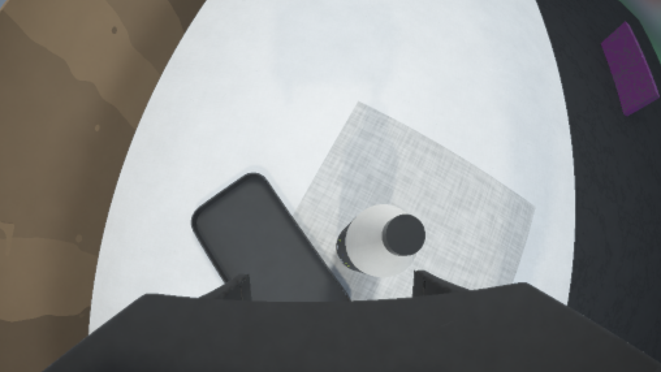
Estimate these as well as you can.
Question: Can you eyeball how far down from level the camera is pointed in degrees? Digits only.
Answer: 75

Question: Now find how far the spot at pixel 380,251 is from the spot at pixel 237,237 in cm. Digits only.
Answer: 24.1

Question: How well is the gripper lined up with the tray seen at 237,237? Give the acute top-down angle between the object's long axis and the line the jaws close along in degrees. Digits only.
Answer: 56

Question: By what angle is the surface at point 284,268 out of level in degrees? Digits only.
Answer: 0

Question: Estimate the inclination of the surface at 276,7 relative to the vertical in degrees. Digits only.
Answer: 90

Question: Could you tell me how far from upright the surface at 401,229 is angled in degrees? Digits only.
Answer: 90

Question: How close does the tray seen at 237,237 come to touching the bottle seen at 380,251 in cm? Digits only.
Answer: 1.8

